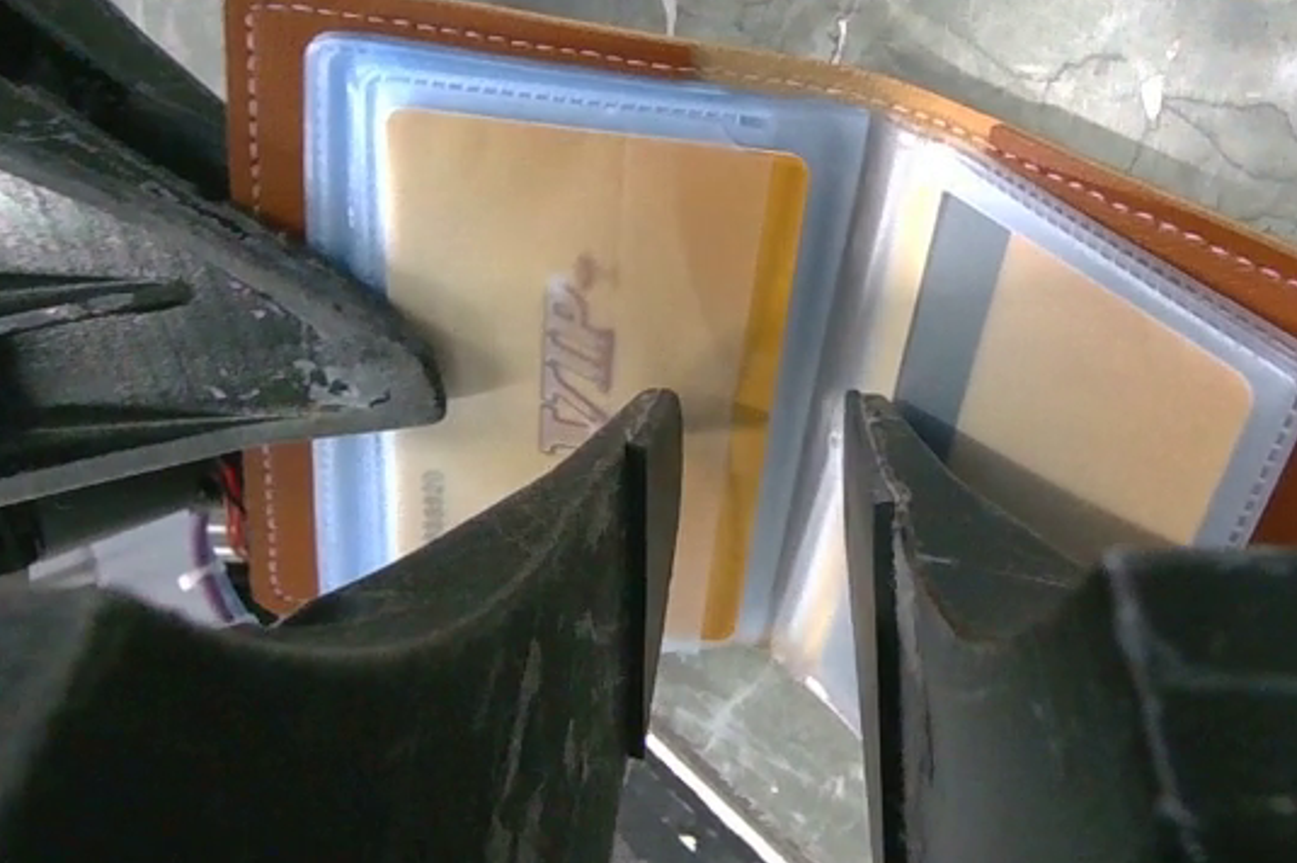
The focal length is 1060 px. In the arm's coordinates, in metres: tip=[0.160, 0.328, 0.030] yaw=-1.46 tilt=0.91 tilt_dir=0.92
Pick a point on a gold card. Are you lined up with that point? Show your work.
Gold card: pixel (556, 294)
Where the gripper would land if lowered vertically: (793, 407)
Error right in the picture ≈ -0.019 m
Error up in the picture ≈ 0.019 m
Picture right, in the arm's axes = (cos(yaw), sin(yaw)) = (cos(-1.46), sin(-1.46)) = (0.111, -0.994)
Picture up, in the arm's axes = (-sin(yaw), cos(yaw)) = (0.994, 0.111)
Move = error right × picture right + error up × picture up = -0.019 × (0.111, -0.994) + 0.019 × (0.994, 0.111) = (0.017, 0.021) m
New position = tip + move = (0.160, 0.328) + (0.017, 0.021) = (0.177, 0.349) m
Length of the move = √(0.017² + 0.021²) = 0.027 m
Lined up (within 0.02 m)? 0.027 ≥ 0.02, so no
